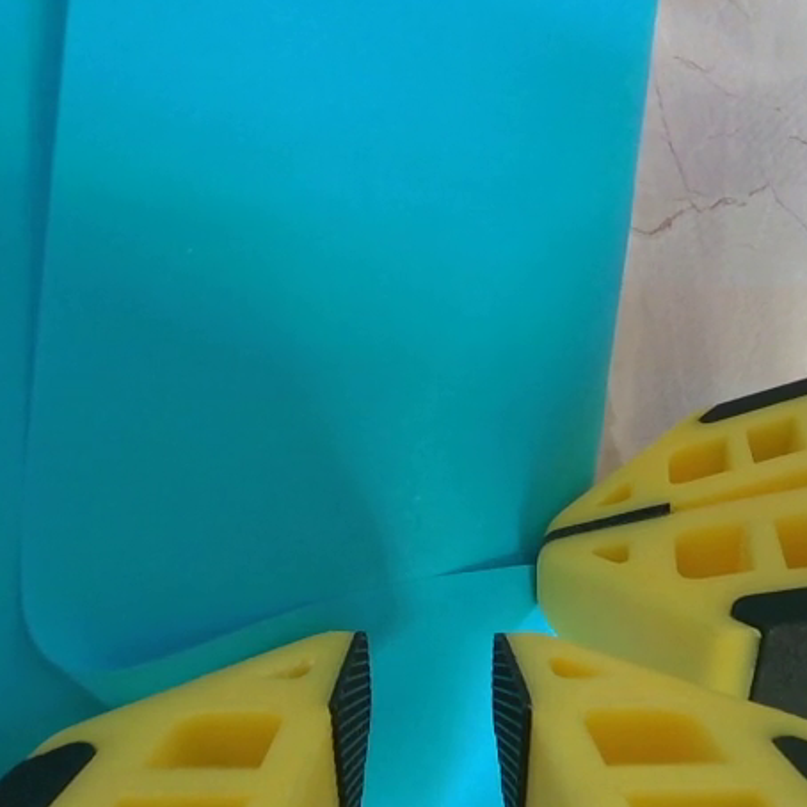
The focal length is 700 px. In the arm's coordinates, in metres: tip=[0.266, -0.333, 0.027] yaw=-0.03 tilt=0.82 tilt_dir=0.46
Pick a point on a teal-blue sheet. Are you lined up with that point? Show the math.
Teal-blue sheet: pixel (301, 219)
Spot straight below the gripper: (386, 646)
Error right in the image ≈ -0.013 m
Error up in the image ≈ 0.058 m
Image right, in the arm's axes = (cos(yaw), sin(yaw)) = (cos(-0.03), sin(-0.03)) = (1.000, -0.030)
Image up, in the arm's axes = (-sin(yaw), cos(yaw)) = (0.030, 1.000)
Move = error right × image right + error up × image up = -0.013 × (1.000, -0.030) + 0.058 × (0.030, 1.000) = (-0.011, 0.058) m
Target = tip + move = (0.266, -0.333) + (-0.011, 0.058) = (0.255, -0.275) m
Length of the move = √((-0.011)² + 0.058²) = 0.059 m
Lined up (within 0.02 m)? 0.059 ≥ 0.02, so no
